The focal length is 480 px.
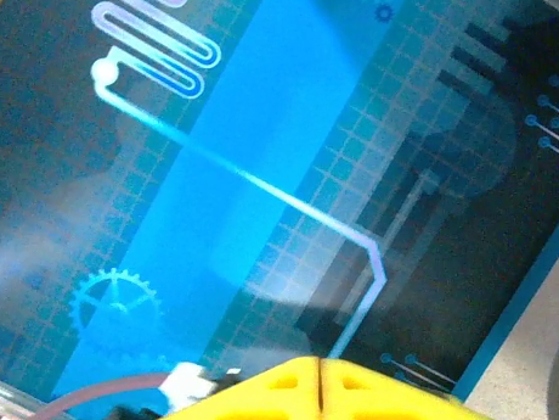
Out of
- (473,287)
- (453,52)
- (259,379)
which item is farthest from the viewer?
(473,287)

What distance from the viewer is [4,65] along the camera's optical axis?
752 millimetres

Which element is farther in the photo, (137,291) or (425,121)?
(137,291)

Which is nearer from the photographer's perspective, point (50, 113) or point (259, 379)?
point (259, 379)

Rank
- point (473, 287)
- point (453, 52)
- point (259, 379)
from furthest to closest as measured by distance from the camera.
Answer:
1. point (473, 287)
2. point (453, 52)
3. point (259, 379)

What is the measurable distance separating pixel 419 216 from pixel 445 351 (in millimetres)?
244

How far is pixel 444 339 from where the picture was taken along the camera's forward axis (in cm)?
80.2

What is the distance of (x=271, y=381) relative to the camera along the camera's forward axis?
80 mm

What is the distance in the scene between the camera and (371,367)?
0.81 m

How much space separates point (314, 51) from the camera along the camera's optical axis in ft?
2.42

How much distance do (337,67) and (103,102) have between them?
36.7 cm

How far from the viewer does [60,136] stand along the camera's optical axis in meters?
0.77

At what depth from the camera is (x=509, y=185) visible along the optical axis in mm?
760

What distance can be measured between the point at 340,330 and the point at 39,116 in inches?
23.31

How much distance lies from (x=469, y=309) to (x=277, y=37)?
55.1cm

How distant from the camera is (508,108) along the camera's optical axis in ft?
2.43

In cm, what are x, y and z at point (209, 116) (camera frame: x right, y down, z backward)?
(-10.9, -14.7, -75.5)

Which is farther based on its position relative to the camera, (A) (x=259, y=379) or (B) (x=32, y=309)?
(B) (x=32, y=309)

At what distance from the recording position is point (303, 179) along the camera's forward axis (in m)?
0.77

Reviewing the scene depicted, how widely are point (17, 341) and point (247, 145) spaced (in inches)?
19.81

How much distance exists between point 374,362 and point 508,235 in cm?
31.3

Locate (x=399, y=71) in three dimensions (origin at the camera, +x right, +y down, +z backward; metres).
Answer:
(0.190, -0.220, -0.739)

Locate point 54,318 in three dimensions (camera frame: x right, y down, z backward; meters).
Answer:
(-0.371, 0.179, -0.813)
